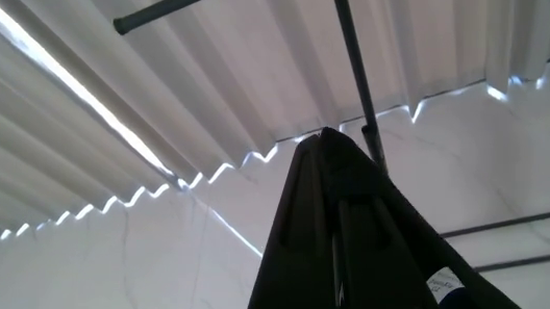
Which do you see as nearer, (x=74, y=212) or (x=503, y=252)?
(x=503, y=252)

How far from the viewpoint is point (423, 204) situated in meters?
1.287

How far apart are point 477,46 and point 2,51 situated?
70.33 inches

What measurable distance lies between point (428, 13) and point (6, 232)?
2.632 metres

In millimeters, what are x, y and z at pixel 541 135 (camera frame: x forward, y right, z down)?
(1247, 1030, -73)

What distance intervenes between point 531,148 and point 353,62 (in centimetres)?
111.5

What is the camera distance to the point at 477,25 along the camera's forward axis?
3.974 ft

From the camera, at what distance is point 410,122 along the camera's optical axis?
1507 millimetres

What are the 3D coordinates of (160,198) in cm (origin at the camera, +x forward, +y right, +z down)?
(184.2, -60.7, 23.5)

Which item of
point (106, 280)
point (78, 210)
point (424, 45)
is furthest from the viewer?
point (78, 210)

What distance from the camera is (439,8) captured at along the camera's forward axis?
1154 millimetres

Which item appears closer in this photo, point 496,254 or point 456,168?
point 496,254

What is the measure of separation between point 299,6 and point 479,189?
0.943 m

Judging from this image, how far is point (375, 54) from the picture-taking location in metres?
1.303

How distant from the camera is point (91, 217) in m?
1.963

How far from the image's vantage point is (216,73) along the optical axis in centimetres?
134.1

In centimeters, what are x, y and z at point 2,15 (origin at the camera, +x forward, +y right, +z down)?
(117.3, -91.1, -46.9)

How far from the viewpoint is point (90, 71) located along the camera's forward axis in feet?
4.410

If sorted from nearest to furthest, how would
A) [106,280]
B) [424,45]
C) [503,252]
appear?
[503,252]
[424,45]
[106,280]

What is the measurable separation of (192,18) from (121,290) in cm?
126.2

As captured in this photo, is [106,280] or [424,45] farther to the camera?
[106,280]

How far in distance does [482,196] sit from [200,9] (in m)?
1.210

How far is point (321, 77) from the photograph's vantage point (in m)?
1.379
